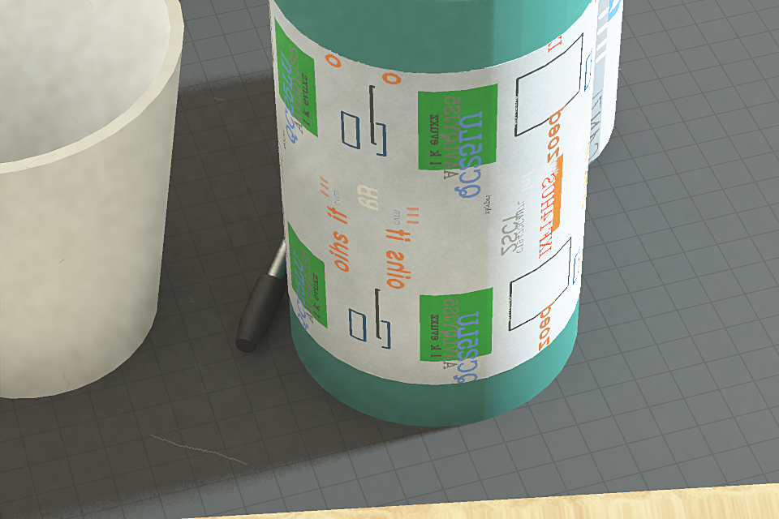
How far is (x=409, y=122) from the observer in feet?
1.58

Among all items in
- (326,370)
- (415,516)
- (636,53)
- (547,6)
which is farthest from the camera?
(636,53)

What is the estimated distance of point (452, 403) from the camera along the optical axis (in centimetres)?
54.5

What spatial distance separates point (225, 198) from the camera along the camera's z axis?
603mm

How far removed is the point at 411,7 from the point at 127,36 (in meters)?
0.11

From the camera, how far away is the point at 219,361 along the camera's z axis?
0.56 metres

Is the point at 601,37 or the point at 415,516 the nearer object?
the point at 415,516

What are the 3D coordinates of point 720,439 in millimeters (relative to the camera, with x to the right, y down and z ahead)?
(76, 41, 546)

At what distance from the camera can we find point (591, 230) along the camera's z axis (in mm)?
594

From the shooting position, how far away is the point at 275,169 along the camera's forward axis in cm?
61.1

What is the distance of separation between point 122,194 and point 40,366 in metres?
0.06

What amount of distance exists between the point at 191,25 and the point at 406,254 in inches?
6.47

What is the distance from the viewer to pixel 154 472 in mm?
542

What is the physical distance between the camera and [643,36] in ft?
2.11

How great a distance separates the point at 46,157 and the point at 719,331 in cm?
17.3

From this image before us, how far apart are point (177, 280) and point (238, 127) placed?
56 millimetres

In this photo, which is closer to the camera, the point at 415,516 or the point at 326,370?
the point at 415,516

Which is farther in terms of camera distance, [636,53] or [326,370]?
[636,53]

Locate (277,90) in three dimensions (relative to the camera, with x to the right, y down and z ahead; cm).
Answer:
(-2.4, -3.6, 51.0)

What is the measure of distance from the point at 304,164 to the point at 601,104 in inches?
4.31

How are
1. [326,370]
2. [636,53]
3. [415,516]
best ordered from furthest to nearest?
[636,53] → [326,370] → [415,516]

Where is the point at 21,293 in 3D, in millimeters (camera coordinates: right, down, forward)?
(-81, 8, 524)

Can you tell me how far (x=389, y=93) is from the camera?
47.7 cm
